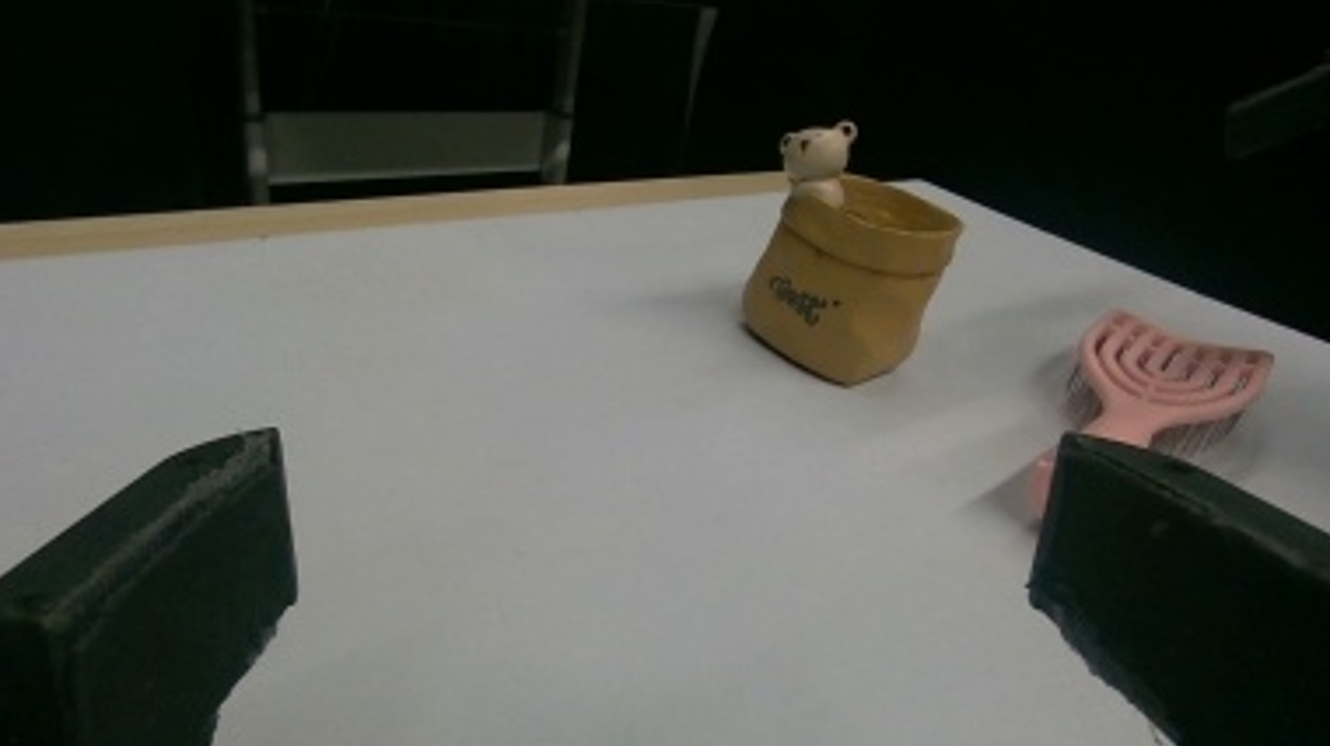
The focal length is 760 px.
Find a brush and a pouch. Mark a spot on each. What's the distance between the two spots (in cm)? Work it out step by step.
Brush: pixel (1167, 380), depth ≈ 34.7 cm
Pouch: pixel (848, 281), depth ≈ 33.1 cm
Difference across the image ≈ 15.9 cm
Depth difference = 34.7 − 33.1 = 1.6 cm
Total distance = √(difference across the image² + depth difference²) = √(15.9² + 1.6²) = 16.0 cm
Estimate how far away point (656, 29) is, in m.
1.992
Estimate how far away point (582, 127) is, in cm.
206.0
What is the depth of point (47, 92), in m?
1.106
